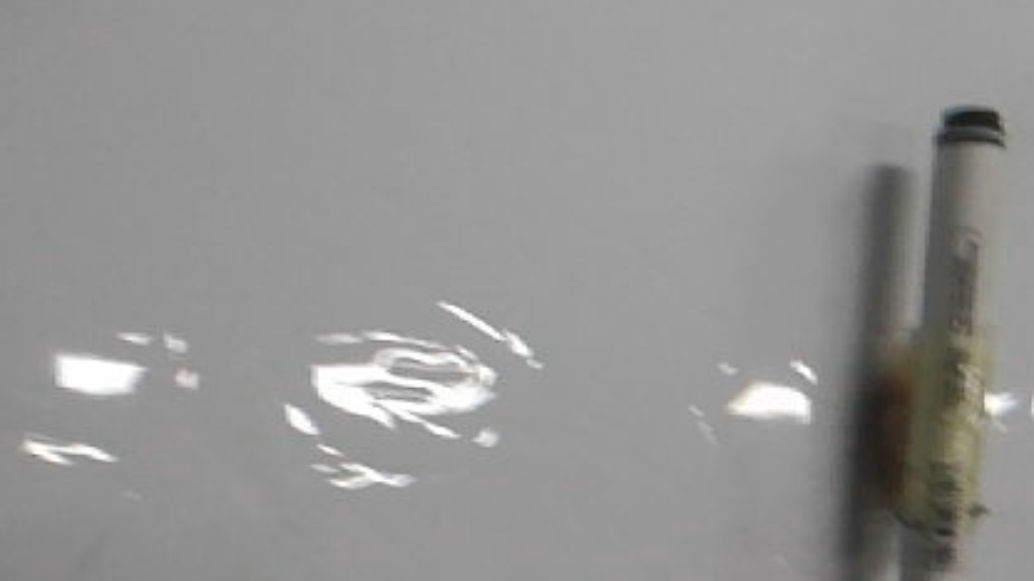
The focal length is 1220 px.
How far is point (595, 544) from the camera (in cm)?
24.4
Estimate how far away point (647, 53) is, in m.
0.252
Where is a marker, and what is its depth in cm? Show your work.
Pixel: (953, 348)
Edges: (913, 412), (985, 416)
Span in pixels = sqrt((985 - 913)^2 + (416 - 412)^2) = 72 px
Physical span ≈ 1.5 cm
Distance = focal length * physical span / span in pixels = 1220 * 1.5 / 72 = 25.4 cm
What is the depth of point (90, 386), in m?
0.203
